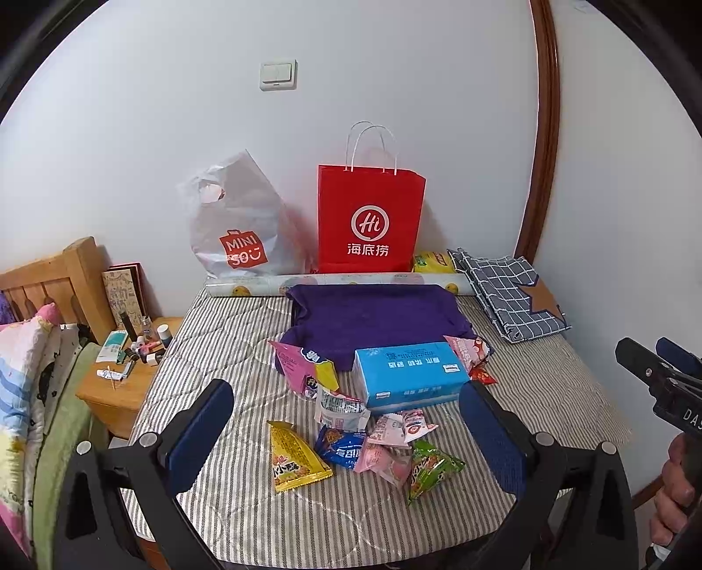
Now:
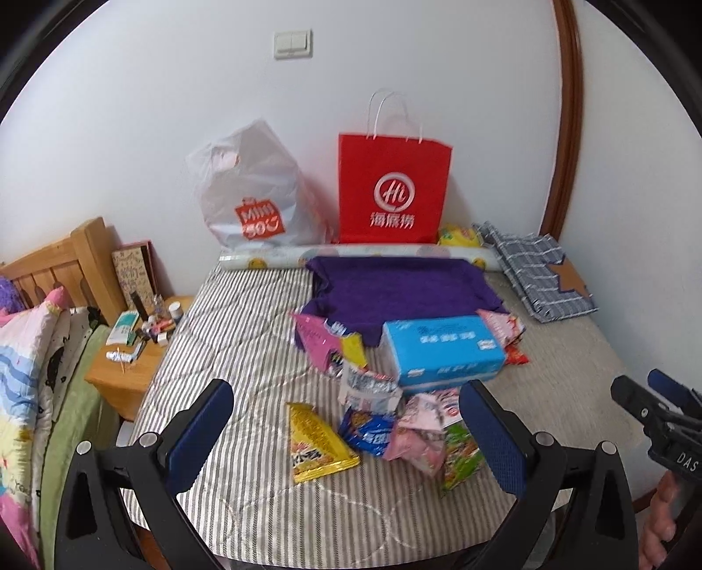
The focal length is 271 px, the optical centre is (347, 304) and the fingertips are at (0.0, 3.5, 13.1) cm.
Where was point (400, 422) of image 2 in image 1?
[369, 438]
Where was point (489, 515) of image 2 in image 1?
[454, 522]
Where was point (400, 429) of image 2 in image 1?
[369, 445]
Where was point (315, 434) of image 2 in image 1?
[292, 449]
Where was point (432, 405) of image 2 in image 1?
[399, 424]
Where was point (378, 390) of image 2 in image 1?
[349, 410]
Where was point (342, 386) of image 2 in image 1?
[317, 407]
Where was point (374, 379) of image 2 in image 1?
[345, 401]
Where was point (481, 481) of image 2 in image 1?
[446, 491]
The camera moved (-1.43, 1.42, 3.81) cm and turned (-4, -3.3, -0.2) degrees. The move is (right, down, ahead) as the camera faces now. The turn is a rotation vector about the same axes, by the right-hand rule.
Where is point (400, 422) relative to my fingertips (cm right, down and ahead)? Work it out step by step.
In image 1: (369, 438)
Lens distortion: too large to triangulate
Depth ≈ 27.7 cm
Right of the camera ≈ 5.9 cm
Down from the camera ≈ 13.1 cm
Offset = (right, down, depth) - fingertips = (5.9, 13.1, 27.7) - (0.0, 3.5, 13.1) = (5.9, 9.6, 14.6) cm
Would closing now pinch that exact spot? no
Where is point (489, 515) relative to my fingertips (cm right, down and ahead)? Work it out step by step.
In image 1: (454, 522)
Lens distortion: too large to triangulate
Depth ≈ 19.4 cm
Right of the camera ≈ 15.5 cm
Down from the camera ≈ 23.0 cm
Offset = (right, down, depth) - fingertips = (15.5, 23.0, 19.4) - (0.0, 3.5, 13.1) = (15.5, 19.5, 6.3) cm
Would closing now pinch that exact spot? no
